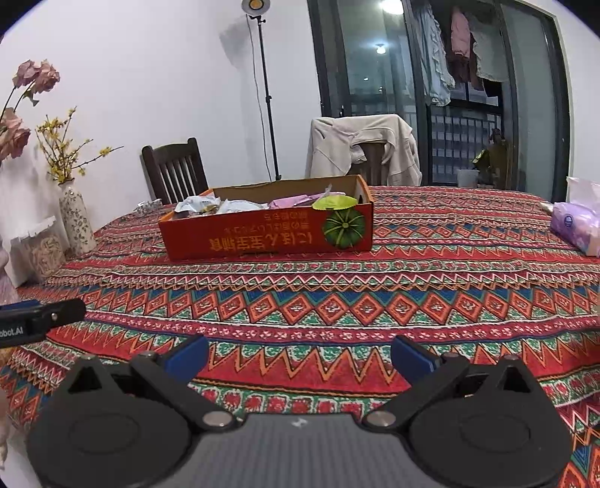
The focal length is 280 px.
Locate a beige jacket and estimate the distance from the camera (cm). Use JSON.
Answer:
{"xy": [359, 149], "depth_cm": 118.9}

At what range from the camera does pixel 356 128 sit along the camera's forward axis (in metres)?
1.151

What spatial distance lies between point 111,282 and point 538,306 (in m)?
0.604

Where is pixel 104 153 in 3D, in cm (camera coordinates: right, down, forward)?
(-52.4, -31.4, 56.0)

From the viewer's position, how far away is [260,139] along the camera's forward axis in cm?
185.8

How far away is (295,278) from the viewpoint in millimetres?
341

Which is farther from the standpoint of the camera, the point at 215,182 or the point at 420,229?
the point at 215,182

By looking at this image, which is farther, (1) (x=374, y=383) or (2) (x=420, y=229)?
(2) (x=420, y=229)

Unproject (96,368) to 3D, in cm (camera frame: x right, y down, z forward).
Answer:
(-6.3, 3.0, 6.5)

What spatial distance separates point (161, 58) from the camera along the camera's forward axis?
880 mm

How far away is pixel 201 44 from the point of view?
116.5cm

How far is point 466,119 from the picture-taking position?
2976 mm

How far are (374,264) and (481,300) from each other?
0.472ft

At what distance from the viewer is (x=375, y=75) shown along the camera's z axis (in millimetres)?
1685

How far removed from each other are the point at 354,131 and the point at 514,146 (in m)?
1.696

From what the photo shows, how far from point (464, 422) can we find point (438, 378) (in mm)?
23

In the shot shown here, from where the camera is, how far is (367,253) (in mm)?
377

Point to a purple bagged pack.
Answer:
[578,225]

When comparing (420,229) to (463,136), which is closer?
(420,229)
